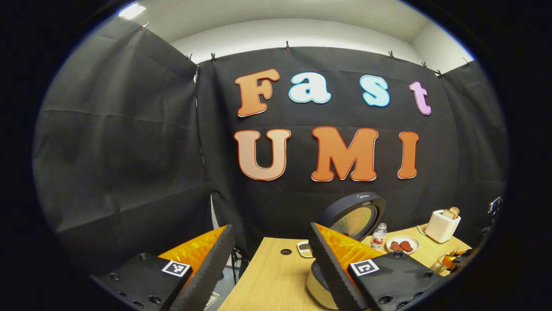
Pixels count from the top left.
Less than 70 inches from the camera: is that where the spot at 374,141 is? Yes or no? Yes.
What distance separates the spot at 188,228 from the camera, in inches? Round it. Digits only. 27
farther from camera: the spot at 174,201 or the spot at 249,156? spot at 249,156
